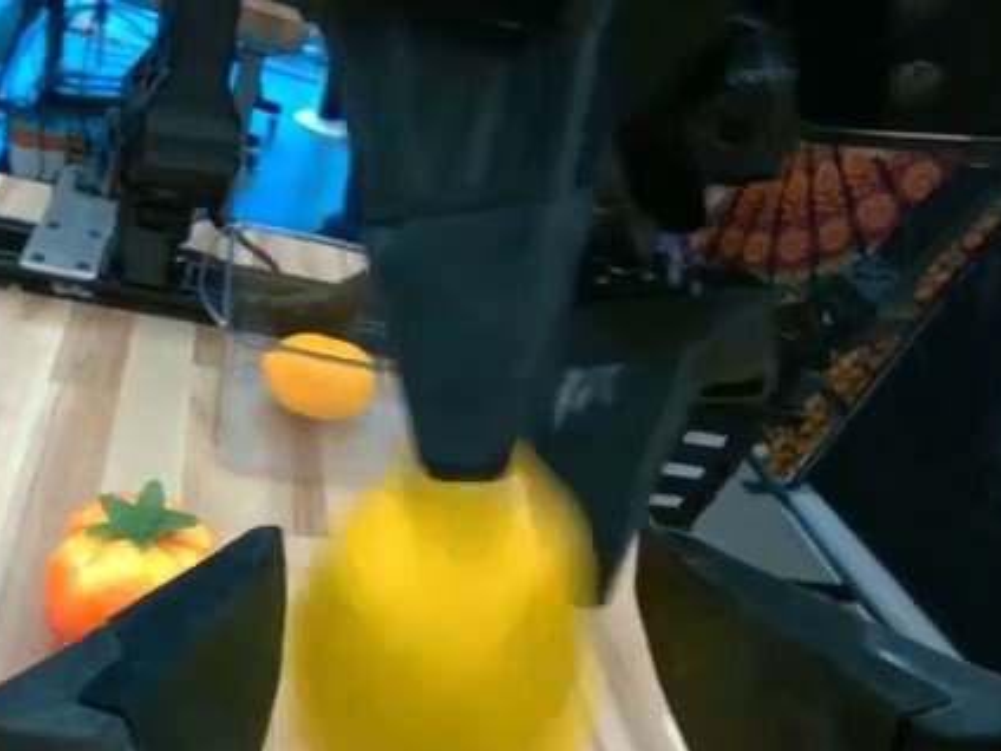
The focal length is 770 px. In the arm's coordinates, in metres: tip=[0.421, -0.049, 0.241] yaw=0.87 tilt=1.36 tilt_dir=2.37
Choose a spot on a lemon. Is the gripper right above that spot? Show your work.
Lemon: at (442, 638)
Where the gripper would land: (463, 567)
Gap right in the image ≈ -0.001 m
Gap up in the image ≈ -0.007 m
Image right, in the arm's axes = (cos(yaw), sin(yaw)) = (cos(0.87), sin(0.87)) = (0.645, 0.764)
Image up, in the arm's axes = (-sin(yaw), cos(yaw)) = (-0.764, 0.645)
Move = gap right · image right + gap up · image up = -0.001 · (0.645, 0.764) + (-0.007) · (-0.764, 0.645) = (0.005, -0.005) m
Target = tip + move = (0.421, -0.049) + (0.005, -0.005) = (0.426, -0.054) m
Distance to move = √(0.005² + (-0.005)²) = 0.007 m
Lined up (within 0.02 m)? 0.007 < 0.02, so yes
